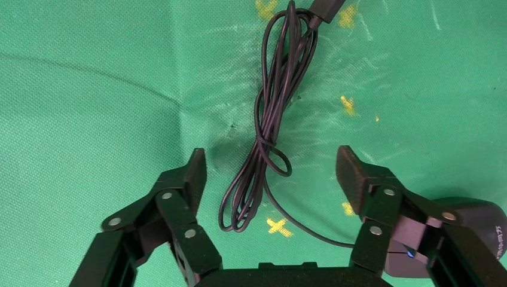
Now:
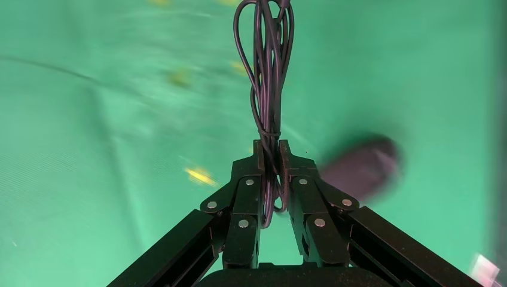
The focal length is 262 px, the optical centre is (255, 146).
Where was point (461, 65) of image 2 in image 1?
out of view
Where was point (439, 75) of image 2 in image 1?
out of view
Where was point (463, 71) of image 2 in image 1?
out of view
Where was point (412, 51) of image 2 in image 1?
out of view
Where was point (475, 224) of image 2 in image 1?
out of view
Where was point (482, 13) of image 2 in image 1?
out of view
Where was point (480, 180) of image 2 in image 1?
out of view
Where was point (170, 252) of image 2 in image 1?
on the gripper
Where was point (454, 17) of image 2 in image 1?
out of view
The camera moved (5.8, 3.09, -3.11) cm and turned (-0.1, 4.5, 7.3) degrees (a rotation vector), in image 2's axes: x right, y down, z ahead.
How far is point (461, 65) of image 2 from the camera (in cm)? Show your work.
In image 1: out of view, so can't triangulate
Estimated depth ≈ 33.7 cm
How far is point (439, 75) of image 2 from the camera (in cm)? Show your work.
In image 1: out of view, so can't triangulate
Estimated depth ≈ 32.7 cm
